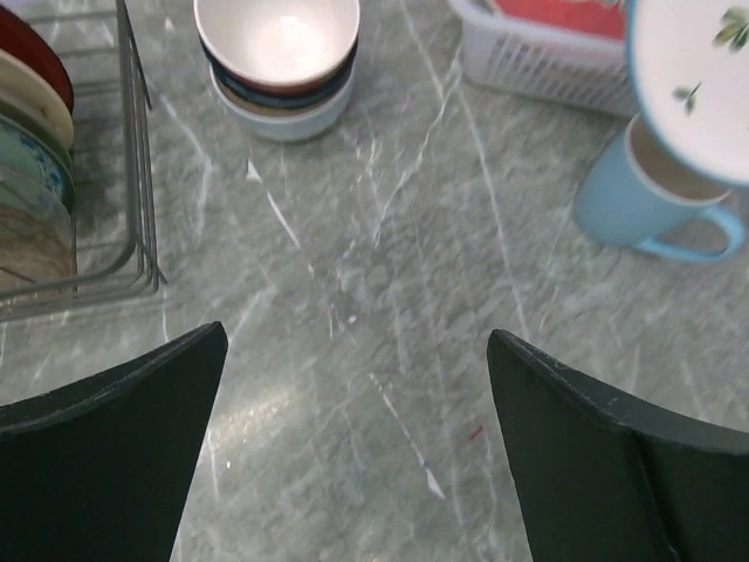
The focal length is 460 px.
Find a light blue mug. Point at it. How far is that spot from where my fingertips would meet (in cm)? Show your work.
Where the fingertips would meet: pixel (354, 338), depth ≈ 14.9 cm
Light blue mug: pixel (638, 193), depth ≈ 31.9 cm
Ahead = object depth − fingertip depth = 31.9 − 14.9 = 17.0 cm
Right of the fingertips ≈ 19.2 cm
Down from the fingertips ≈ -8.1 cm
Total distance = √(ahead² + right² + down²) = √(17.0² + 19.2² + (-8.1)²) = 26.9 cm
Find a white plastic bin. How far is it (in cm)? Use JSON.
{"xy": [542, 61], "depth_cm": 38.5}
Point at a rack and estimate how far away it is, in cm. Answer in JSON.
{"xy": [112, 219], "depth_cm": 38.9}
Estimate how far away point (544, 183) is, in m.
0.42
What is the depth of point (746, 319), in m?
0.39
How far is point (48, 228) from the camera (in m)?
0.30
